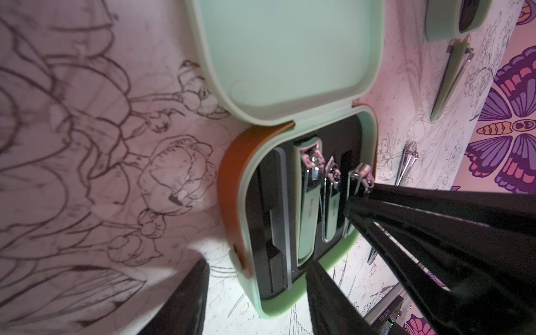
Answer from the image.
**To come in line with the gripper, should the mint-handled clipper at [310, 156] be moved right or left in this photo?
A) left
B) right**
A)

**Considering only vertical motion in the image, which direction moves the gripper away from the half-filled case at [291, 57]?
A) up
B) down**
B)

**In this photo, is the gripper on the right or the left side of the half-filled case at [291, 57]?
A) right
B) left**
B)

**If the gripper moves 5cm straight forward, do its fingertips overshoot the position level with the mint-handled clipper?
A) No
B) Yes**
B)

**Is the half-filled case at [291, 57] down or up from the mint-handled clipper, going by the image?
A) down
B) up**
B)

